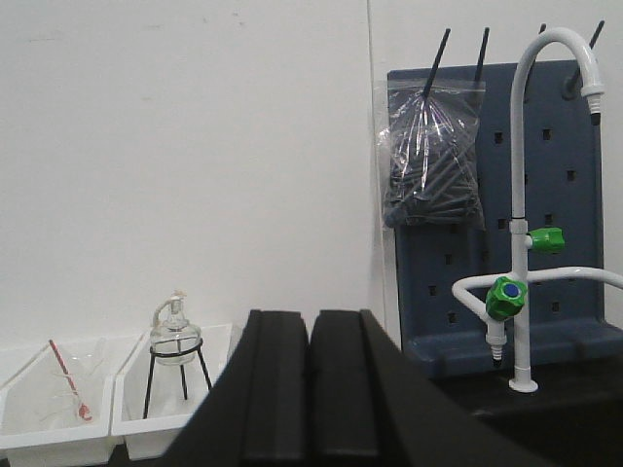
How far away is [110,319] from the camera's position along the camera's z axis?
0.868m

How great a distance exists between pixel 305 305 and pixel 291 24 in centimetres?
50.8

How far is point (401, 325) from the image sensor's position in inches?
35.67

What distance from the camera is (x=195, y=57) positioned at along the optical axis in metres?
0.834

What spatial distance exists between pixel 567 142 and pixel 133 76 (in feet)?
2.564

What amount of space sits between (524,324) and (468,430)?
78.8cm

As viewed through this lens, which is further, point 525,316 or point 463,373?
point 463,373

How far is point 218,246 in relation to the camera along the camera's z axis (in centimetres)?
87.4

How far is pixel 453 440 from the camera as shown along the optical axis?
0.222ft

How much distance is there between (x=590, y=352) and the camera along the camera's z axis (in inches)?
33.64

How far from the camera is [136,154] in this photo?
840mm

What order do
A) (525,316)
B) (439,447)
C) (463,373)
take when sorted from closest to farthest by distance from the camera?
(439,447) < (525,316) < (463,373)

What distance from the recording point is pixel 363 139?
88.4 cm

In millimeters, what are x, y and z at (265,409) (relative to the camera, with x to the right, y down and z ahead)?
(-7, 31, 79)

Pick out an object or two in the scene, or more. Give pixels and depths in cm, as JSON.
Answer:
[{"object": "white tap", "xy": [521, 194], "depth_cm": 75.2}, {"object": "blue pegboard", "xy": [564, 194], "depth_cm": 90.5}]

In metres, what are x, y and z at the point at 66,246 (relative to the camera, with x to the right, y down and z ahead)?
(-0.423, 0.047, 0.844)

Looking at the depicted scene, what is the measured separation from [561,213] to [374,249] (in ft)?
1.165

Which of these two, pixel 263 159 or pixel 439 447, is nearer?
pixel 439 447
